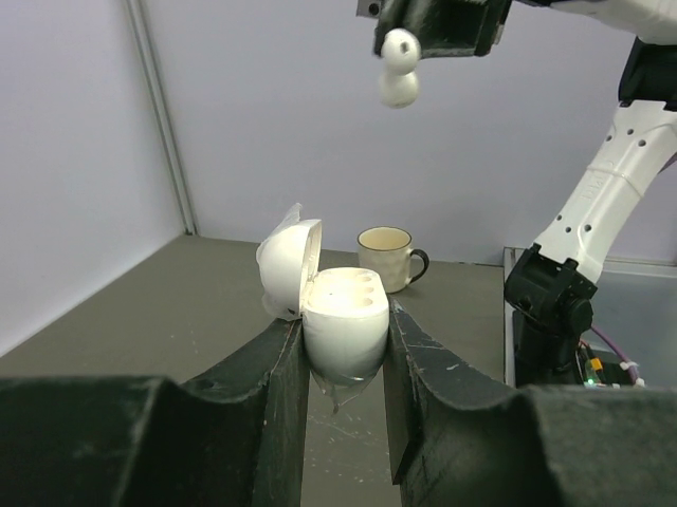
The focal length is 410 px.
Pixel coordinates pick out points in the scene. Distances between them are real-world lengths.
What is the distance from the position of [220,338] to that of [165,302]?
16.3cm

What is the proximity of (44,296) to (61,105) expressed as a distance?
1.074 ft

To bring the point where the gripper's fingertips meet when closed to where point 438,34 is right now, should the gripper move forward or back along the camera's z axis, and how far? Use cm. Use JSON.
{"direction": "forward", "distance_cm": 3.5}

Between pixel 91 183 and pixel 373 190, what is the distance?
1.759 ft

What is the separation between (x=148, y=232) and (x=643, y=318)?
93.7 cm

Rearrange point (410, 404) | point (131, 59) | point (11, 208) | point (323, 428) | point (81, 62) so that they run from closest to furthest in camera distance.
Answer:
point (410, 404), point (323, 428), point (11, 208), point (81, 62), point (131, 59)

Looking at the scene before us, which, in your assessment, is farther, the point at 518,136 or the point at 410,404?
the point at 518,136

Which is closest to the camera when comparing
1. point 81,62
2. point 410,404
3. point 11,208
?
point 410,404

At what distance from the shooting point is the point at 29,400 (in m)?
0.033

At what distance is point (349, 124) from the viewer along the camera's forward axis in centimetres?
79.2

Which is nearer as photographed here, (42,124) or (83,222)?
(42,124)

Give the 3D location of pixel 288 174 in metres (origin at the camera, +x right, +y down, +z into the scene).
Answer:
(-0.119, -0.170, 0.882)

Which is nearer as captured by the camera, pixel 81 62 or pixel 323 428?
pixel 323 428

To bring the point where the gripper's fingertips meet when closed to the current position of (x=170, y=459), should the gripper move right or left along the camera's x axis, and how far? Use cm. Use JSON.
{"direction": "left", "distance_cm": 1.7}

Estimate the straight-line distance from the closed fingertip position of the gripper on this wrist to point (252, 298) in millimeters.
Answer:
586

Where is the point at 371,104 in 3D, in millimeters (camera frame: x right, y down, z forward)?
(52, -278, 763)

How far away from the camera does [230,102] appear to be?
0.849 m

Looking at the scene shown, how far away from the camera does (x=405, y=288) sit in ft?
2.327

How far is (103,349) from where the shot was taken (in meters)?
0.611

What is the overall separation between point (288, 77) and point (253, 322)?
469 mm

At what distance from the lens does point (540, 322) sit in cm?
46.2

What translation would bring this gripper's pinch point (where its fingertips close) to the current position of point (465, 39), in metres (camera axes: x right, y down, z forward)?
(0.060, -0.126, 0.054)

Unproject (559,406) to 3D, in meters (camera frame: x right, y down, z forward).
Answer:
(0.017, 0.012, 0.033)

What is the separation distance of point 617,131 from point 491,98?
29.6 cm

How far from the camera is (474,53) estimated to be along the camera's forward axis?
0.210 meters

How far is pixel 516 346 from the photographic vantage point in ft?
1.772

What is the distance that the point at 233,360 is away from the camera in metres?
0.090
